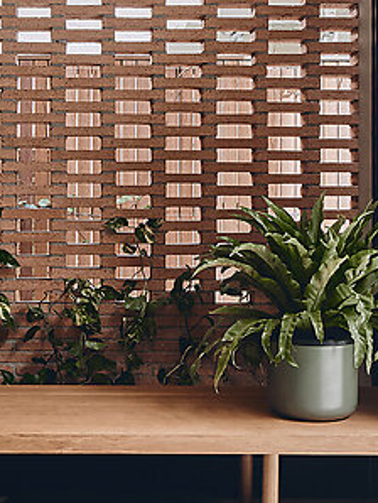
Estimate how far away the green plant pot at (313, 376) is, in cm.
293.6
